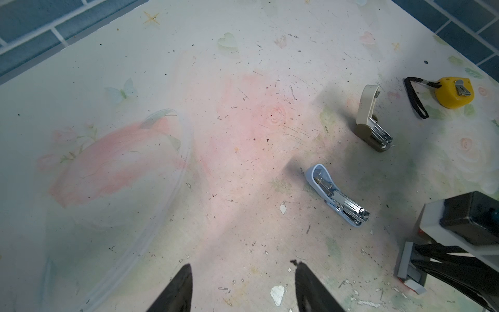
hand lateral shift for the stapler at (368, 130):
20.5 cm to the right
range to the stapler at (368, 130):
28.1 cm
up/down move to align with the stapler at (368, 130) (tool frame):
1.5 cm up
